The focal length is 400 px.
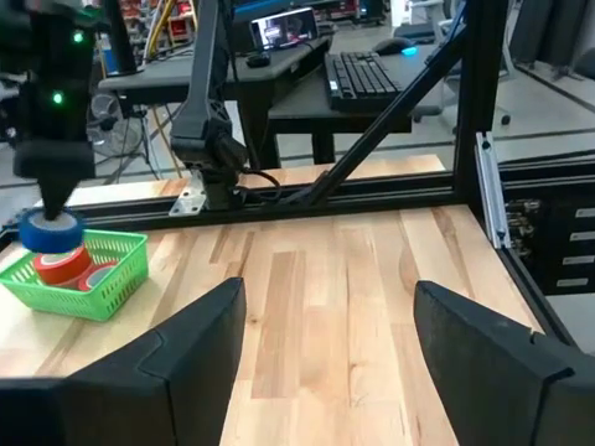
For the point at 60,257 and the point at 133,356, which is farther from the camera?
the point at 60,257

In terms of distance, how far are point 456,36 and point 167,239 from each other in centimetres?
46.2

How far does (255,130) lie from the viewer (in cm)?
87.0

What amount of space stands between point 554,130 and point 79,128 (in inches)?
102.24

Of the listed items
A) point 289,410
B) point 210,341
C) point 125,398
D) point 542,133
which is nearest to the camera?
point 125,398

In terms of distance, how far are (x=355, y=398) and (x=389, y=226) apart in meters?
0.270

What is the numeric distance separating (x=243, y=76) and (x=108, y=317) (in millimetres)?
573

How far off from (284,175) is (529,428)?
688 mm

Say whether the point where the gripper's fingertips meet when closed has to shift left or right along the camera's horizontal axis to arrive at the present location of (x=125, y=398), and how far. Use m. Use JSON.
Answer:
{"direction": "left", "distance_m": 0.030}

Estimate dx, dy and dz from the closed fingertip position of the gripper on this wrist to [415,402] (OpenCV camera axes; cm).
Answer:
(9.2, 13.2, 23.0)

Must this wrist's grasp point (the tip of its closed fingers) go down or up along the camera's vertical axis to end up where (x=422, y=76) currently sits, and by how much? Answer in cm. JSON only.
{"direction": "up", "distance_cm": 19.5}

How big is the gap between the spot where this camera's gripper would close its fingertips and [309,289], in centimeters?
36.8

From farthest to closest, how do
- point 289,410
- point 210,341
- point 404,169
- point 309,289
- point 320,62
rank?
point 320,62 → point 404,169 → point 309,289 → point 289,410 → point 210,341

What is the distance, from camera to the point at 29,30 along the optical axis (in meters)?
0.328

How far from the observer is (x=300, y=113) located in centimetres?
80.6

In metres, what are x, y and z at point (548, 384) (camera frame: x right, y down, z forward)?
(0.036, 0.023, 0.058)

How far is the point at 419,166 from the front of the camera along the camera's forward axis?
2.246 ft

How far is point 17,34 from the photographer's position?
324 millimetres

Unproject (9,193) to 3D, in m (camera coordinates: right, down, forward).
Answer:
(-1.952, -0.197, 2.674)

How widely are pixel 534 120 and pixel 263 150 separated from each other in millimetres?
2247

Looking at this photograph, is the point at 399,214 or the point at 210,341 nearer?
the point at 210,341

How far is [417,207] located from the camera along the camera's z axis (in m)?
0.586

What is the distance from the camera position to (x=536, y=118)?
2486mm

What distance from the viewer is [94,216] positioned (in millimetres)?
665

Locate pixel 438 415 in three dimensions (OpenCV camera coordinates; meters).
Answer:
(0.115, 0.158, 0.327)

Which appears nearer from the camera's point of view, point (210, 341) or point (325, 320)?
point (210, 341)

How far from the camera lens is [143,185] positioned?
748 millimetres
